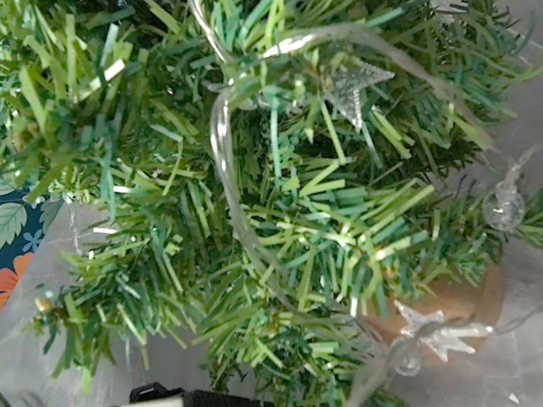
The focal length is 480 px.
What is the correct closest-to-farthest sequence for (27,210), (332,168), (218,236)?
1. (332,168)
2. (218,236)
3. (27,210)

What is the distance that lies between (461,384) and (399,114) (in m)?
0.25

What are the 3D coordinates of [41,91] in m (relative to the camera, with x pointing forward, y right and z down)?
(0.123, -0.058, -0.027)

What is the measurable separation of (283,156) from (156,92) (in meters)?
0.04

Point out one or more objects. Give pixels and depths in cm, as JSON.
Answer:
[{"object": "star bulb", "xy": [358, 86], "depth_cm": 13.2}]

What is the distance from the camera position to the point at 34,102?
11.8 cm

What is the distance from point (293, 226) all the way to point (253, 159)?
0.02 m

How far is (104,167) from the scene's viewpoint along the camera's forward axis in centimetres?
13.2

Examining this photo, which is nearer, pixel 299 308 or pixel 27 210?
pixel 299 308

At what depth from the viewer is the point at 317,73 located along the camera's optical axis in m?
0.12

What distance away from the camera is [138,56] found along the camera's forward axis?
0.414 feet

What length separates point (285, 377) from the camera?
0.20 metres

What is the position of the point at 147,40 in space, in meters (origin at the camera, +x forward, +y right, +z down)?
(0.134, -0.035, -0.044)

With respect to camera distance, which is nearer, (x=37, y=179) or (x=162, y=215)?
(x=37, y=179)

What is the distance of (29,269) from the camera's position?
725mm

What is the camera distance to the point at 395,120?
155mm

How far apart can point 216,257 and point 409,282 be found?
0.07m

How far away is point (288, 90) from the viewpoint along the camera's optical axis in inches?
4.94
